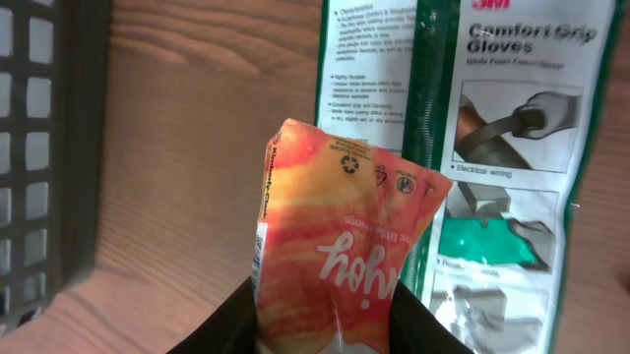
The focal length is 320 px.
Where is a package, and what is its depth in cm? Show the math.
Position in the image: (352, 200)
Endpoints: (257, 229), (398, 276)
Apparent size = √((398 − 257)² + (276 − 229)²) = 149 px
Actual size ≈ 3.5 cm
Depth = focal length × actual size / apparent size = 320 × 3.5 / 149 = 7.5 cm
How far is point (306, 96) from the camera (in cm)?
19.6
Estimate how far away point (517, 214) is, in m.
0.147
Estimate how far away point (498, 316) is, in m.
0.156
